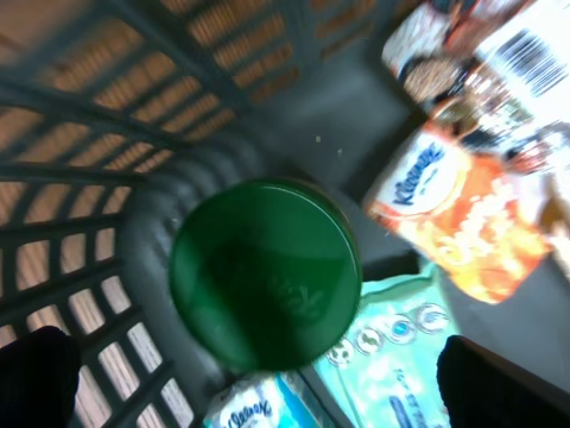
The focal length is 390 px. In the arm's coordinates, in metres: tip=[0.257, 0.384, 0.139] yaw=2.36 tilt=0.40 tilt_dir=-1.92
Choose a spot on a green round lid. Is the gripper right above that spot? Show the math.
Green round lid: at (266, 277)
Spot straight below the gripper: (270, 308)
Offset right in the image ~ -0.002 m
Offset up in the image ~ 0.011 m
Image right, in the arm's axes = (cos(yaw), sin(yaw)) = (cos(2.36), sin(2.36)) = (-0.710, 0.704)
Image up, in the arm's axes = (-sin(yaw), cos(yaw)) = (-0.704, -0.710)
Move = offset right * image right + offset up * image up = -0.002 * (-0.710, 0.704) + 0.011 * (-0.704, -0.710) = (-0.006, -0.009) m
Goal = tip + move = (0.257, 0.384) + (-0.006, -0.009) = (0.251, 0.375) m
Distance to move = sqrt((-0.006)**2 + (-0.009)**2) = 0.011 m
Lined up (within 0.02 m)? 0.011 < 0.02, so yes
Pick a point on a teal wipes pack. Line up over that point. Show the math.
Teal wipes pack: at (377, 370)
Spot straight below the gripper: (270, 308)
Offset right in the image ~ 0.044 m
Offset up in the image ~ -0.049 m
Image right, in the arm's axes = (cos(yaw), sin(yaw)) = (cos(2.36), sin(2.36)) = (-0.710, 0.704)
Image up, in the arm's axes = (-sin(yaw), cos(yaw)) = (-0.704, -0.710)
Move = offset right * image right + offset up * image up = 0.044 * (-0.710, 0.704) + (-0.049) * (-0.704, -0.710) = (0.003, 0.066) m
Goal = tip + move = (0.257, 0.384) + (0.003, 0.066) = (0.260, 0.450) m
Distance to move = sqrt(0.003**2 + 0.066**2) = 0.066 m
Lined up before the move (within 0.02 m)? 0.066 >= 0.02, so no
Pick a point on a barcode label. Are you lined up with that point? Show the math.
Barcode label: at (524, 54)
Spot straight below the gripper: (270, 308)
Offset right in the image ~ 0.087 m
Offset up in the image ~ 0.089 m
Image right, in the arm's axes = (cos(yaw), sin(yaw)) = (cos(2.36), sin(2.36)) = (-0.710, 0.704)
Image up, in the arm's axes = (-sin(yaw), cos(yaw)) = (-0.704, -0.710)
Move = offset right * image right + offset up * image up = 0.087 * (-0.710, 0.704) + 0.089 * (-0.704, -0.710) = (-0.124, -0.002) m
Goal = tip + move = (0.257, 0.384) + (-0.124, -0.002) = (0.133, 0.382) m
Distance to move = sqrt((-0.124)**2 + (-0.002)**2) = 0.124 m
Lined up (within 0.02 m)? 0.124 >= 0.02, so no
